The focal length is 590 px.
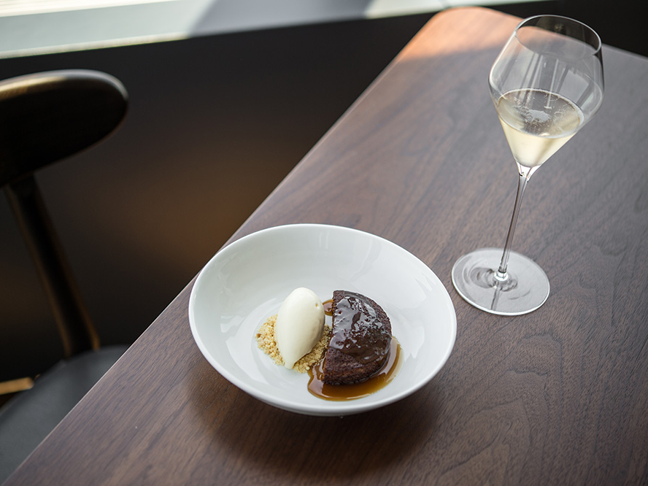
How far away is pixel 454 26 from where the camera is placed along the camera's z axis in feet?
3.62

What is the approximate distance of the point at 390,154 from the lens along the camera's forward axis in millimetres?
830

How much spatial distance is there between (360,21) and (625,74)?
760 mm

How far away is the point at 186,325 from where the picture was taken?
586 mm

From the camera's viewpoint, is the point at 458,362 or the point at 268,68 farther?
the point at 268,68

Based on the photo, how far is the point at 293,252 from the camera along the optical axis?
0.64 meters

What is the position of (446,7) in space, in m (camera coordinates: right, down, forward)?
(0.34, -0.64, 1.61)

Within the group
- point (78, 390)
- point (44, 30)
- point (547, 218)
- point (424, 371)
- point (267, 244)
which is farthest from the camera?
point (44, 30)

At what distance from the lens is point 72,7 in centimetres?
146

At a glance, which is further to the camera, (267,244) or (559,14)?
(559,14)

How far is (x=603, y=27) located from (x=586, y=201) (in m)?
1.50

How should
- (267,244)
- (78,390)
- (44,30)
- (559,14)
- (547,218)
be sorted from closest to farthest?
(267,244), (547,218), (78,390), (44,30), (559,14)

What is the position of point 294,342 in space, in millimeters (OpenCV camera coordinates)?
(-28, 93, 545)

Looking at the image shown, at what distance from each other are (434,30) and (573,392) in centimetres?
76

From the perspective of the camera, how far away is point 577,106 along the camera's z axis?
569mm

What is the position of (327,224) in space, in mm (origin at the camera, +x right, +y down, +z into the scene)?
(4, -23, 708)

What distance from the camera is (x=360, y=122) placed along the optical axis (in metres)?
0.88

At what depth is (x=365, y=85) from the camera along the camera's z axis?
1.71 meters

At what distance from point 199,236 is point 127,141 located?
361 millimetres

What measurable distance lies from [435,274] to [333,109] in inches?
46.7

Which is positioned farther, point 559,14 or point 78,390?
point 559,14

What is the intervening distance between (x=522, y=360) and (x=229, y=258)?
1.02ft

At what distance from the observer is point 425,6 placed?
160 cm
